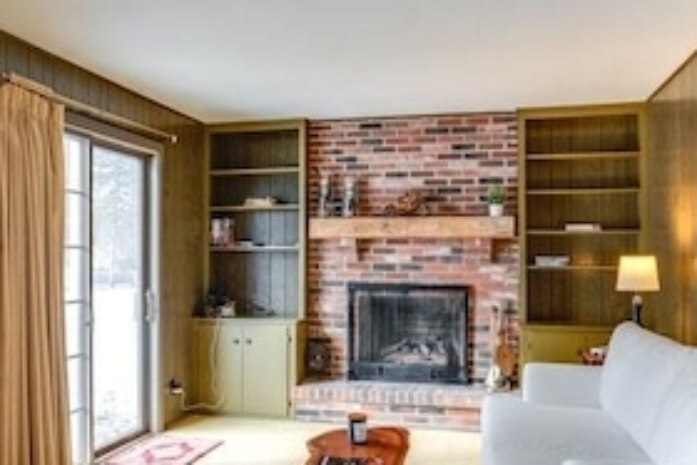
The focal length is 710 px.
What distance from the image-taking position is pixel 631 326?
4.22m

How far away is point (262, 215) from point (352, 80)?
185 cm

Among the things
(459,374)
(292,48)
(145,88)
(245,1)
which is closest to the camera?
(245,1)

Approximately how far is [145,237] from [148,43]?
178 cm

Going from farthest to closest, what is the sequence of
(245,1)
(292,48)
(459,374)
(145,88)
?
(459,374) → (145,88) → (292,48) → (245,1)

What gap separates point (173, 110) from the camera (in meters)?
5.37

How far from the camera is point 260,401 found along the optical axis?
219 inches

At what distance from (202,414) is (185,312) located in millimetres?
842

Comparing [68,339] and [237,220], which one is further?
[237,220]

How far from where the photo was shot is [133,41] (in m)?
3.60

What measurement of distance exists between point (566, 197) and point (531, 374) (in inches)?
78.6

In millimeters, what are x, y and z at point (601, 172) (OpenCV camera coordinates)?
(1898, -449, 5621)

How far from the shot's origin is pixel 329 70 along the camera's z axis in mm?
4281

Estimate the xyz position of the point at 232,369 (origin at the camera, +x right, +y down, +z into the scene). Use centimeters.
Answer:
(-95, 110, 561)

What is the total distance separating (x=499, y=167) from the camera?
5.65 m

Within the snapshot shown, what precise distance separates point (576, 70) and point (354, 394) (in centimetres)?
273

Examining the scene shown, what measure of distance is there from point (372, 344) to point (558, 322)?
1447 millimetres

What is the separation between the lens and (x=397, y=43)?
3.77 metres

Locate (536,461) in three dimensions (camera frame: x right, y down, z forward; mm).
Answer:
(717, 894, 2810)

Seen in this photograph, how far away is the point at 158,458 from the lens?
4.33 m

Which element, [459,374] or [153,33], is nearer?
[153,33]

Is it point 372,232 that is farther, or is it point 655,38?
point 372,232

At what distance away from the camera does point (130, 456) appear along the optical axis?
4374 millimetres
